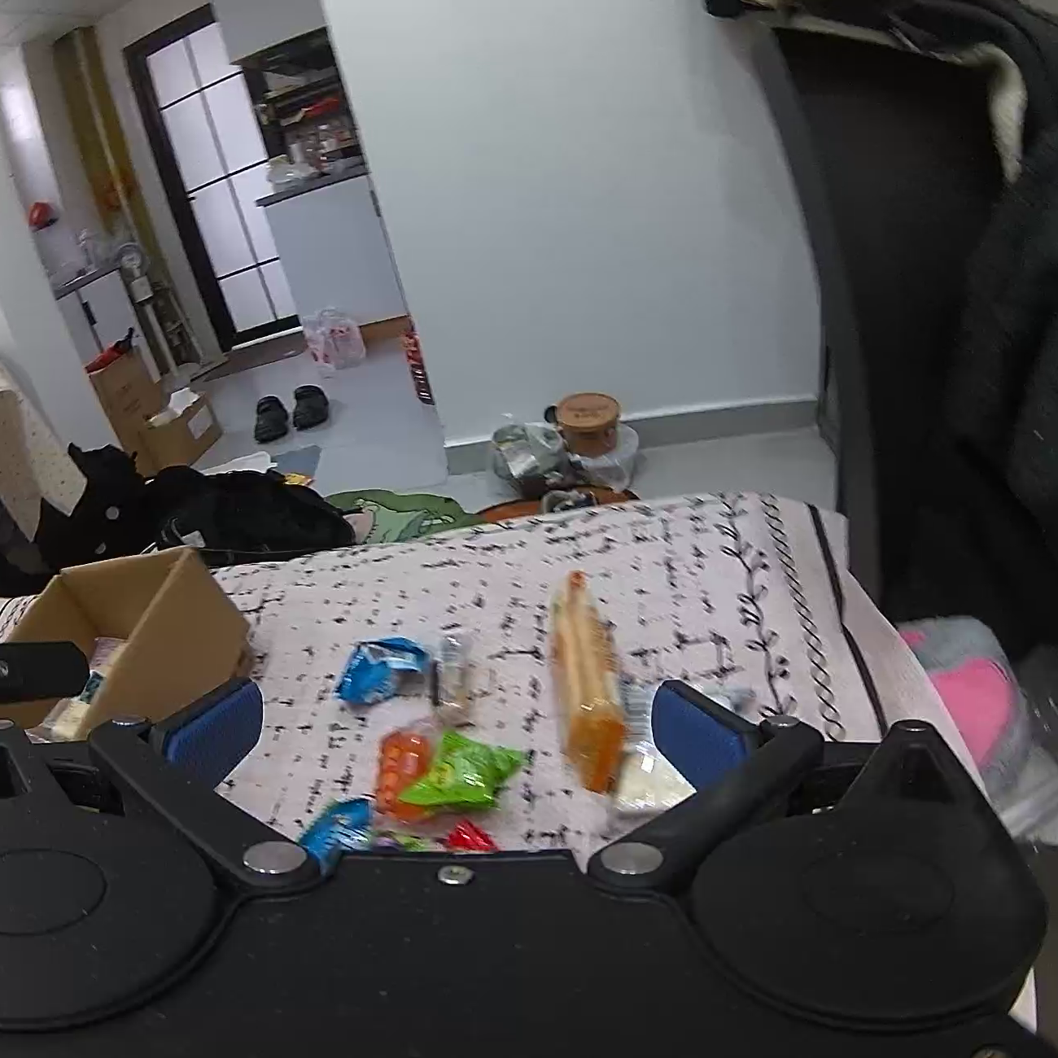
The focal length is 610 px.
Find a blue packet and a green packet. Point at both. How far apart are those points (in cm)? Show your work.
Blue packet: at (377, 666), depth: about 33.9 cm
Green packet: at (467, 773), depth: about 25.9 cm
Difference across the image: about 6.0 cm
Depth difference = 33.9 - 25.9 = 8.0 cm
Straight-line distance = sqrt(difference across the image^2 + depth difference^2) = sqrt(6.0^2 + 8.0^2) = 10.0 cm
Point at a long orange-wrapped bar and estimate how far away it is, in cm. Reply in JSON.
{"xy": [584, 666], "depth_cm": 27.0}
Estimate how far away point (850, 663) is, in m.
0.27
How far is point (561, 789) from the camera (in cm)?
26.4
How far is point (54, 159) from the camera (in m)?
2.17
